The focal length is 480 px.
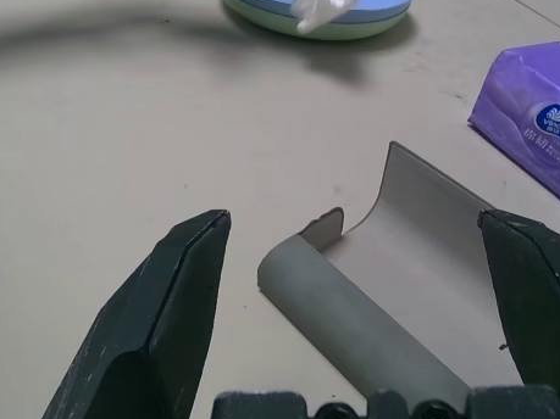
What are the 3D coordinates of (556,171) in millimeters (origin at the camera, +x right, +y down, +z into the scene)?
(170, -24, 285)

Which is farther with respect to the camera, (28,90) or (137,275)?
(28,90)

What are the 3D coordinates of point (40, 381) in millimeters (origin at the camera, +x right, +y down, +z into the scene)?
(-87, 63, 181)

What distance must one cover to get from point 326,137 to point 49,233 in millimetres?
171

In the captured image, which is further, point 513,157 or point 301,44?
point 301,44

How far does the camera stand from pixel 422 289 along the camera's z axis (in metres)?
0.229

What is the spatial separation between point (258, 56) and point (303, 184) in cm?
15.2

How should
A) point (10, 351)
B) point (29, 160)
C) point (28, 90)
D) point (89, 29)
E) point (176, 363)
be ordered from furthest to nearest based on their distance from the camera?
point (89, 29), point (28, 90), point (29, 160), point (10, 351), point (176, 363)

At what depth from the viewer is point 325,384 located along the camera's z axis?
191 mm

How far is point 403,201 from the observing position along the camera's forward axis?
243mm

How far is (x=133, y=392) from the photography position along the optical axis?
80mm

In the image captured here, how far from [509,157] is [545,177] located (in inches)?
1.25

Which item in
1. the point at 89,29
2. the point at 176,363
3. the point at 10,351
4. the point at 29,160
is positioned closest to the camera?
the point at 176,363

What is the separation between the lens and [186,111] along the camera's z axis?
1.027 feet

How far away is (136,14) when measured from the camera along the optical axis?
1.333 ft

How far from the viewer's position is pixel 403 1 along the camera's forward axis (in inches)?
15.56

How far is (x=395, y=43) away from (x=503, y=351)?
0.307 metres

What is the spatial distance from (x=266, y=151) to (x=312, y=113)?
0.057 metres

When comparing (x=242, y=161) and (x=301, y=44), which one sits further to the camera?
(x=301, y=44)

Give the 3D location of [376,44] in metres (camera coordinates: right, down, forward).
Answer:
(0.086, -0.148, 0.421)

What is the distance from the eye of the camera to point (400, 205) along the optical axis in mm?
246

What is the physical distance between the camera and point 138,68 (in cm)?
34.4
